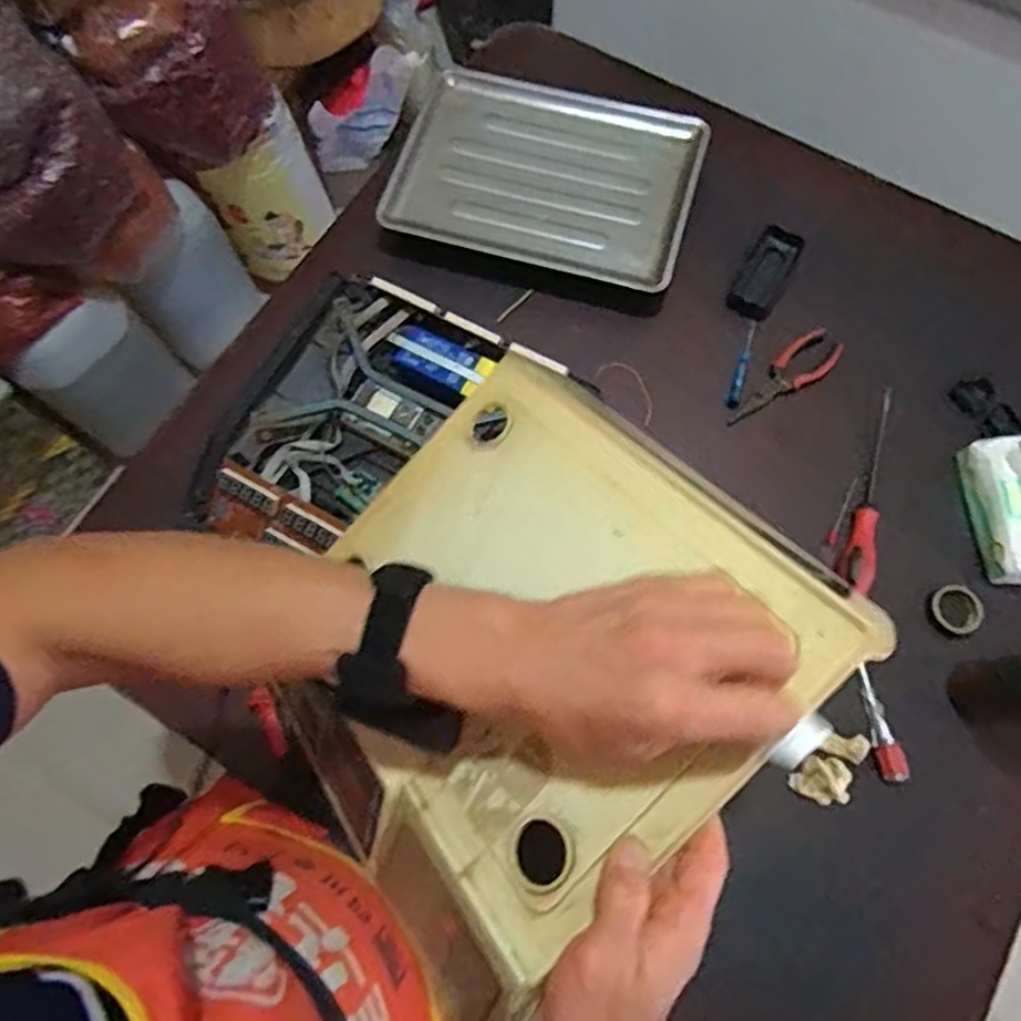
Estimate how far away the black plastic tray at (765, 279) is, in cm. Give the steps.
Edges: (785, 230), (743, 317)
Actual size across the line of sight: about 11.2 cm
Size in the image = sqrt((785 - 743)^2 + (317 - 230)^2) = 97 px
Focal length: about 730 px
Distance = focal length * actual size / size in the image = 730 * 11.2 / 97 = 84.3 cm
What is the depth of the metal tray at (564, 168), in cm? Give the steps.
Edges: (406, 138), (690, 208)
Actual size across the line of sight: about 34.5 cm
Size in the image = sqrt((690 - 406)^2 + (208 - 138)^2) = 292 px
Distance = focal length * actual size / size in the image = 730 * 34.5 / 292 = 86.2 cm
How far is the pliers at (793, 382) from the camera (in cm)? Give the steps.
Edges: (726, 424), (829, 337)
Actual size across the line of sight: about 14.8 cm
Size in the image = sqrt((829 - 726)^2 + (424 - 337)^2) = 135 px
Distance = focal length * actual size / size in the image = 730 * 14.8 / 135 = 80.0 cm
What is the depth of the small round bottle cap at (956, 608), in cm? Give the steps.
Edges: (928, 611), (984, 611)
Actual size across the line of sight: about 5.5 cm
Size in the image = 984 - 928 = 56 px
Distance = focal length * actual size / size in the image = 730 * 5.5 / 56 = 71.7 cm
